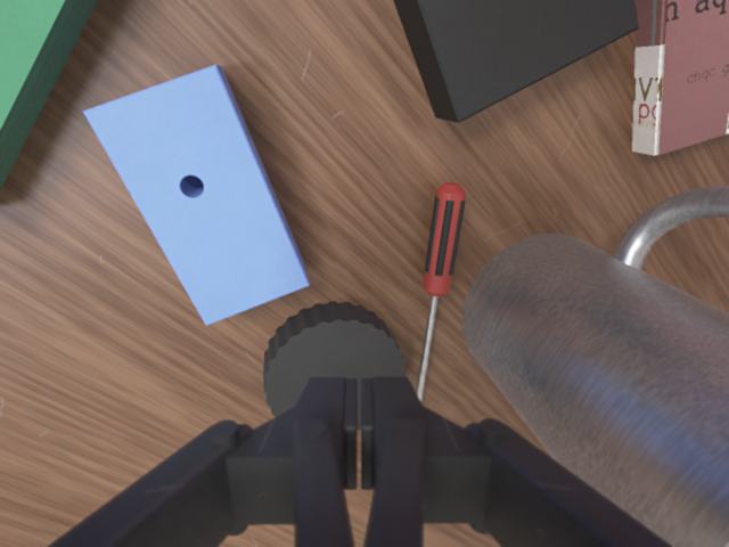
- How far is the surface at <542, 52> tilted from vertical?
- Roughly 90°
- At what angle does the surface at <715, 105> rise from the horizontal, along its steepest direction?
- Roughly 0°
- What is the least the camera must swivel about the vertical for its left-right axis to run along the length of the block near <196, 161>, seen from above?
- Roughly 72°
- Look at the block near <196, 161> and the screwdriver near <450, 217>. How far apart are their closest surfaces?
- Roughly 1.8 in
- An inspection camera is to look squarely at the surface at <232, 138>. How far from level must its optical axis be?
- Roughly 90°
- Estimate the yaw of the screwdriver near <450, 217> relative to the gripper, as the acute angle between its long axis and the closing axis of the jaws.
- Roughly 86°
